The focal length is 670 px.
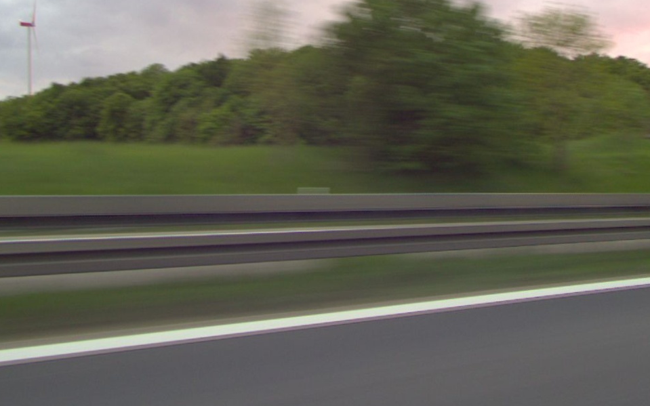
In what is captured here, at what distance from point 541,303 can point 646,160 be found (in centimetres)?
4215

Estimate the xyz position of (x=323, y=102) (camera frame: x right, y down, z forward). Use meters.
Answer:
(-0.08, -5.14, 35.11)

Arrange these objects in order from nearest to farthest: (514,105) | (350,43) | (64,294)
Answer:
(64,294) → (350,43) → (514,105)

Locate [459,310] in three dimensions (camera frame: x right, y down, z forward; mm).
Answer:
(1431, 1097, 7220)

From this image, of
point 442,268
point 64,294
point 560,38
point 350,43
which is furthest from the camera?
point 560,38

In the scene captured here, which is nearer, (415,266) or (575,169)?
(415,266)

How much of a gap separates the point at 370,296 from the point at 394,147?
26.0 metres

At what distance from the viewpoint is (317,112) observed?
3189cm

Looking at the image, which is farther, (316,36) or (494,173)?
(494,173)

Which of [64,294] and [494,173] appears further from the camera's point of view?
[494,173]

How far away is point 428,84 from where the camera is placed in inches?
1368

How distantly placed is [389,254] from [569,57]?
3352 centimetres

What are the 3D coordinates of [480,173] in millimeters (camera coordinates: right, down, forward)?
(8158, -1531, 35469)

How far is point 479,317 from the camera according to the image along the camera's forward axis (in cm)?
700

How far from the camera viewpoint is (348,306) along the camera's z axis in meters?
7.25

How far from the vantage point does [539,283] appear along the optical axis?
29.3 ft

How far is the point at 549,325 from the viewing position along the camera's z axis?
6.71m

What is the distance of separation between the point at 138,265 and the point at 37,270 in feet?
3.07

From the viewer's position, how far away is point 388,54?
30693mm

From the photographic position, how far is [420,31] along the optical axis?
35.0 meters

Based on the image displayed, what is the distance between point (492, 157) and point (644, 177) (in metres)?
14.8

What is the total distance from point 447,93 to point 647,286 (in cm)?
2295

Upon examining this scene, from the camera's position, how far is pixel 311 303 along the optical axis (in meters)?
7.46
